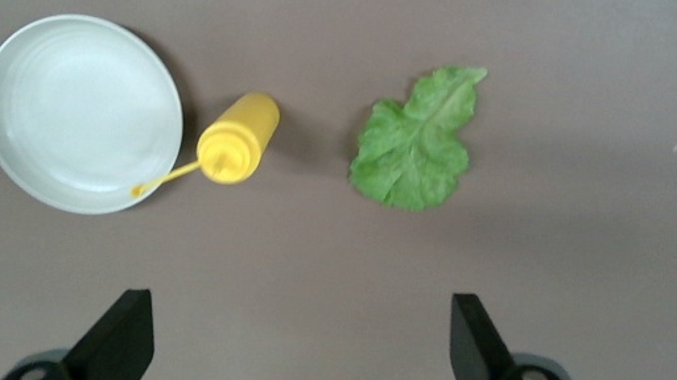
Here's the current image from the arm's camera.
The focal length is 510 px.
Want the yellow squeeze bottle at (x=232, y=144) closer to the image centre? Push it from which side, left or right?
Left
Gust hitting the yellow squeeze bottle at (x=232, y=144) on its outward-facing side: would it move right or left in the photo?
Right
